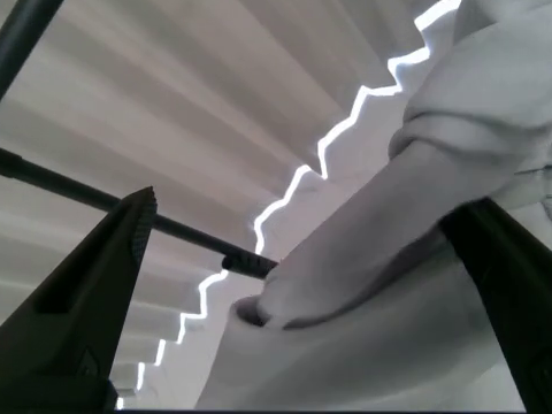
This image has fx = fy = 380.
Query: distance from camera to the spot at 265,28 in cm? Roughly is fine. Spell it out.
Result: One hundred eleven centimetres.
Query: depth from camera for the spot at 251,174
Answer in cm. Roughly is fine. Spell it out.
Result: One hundred thirty-eight centimetres.
Query: Let me check the distance from the spot at 251,174 to the spot at 144,385. Answer in cm. Roughly is fine. Spell it out.
Result: One hundred seven centimetres.
Query: The spot at 137,63 vs the spot at 257,156, which is nearer the lens?
Result: The spot at 137,63.
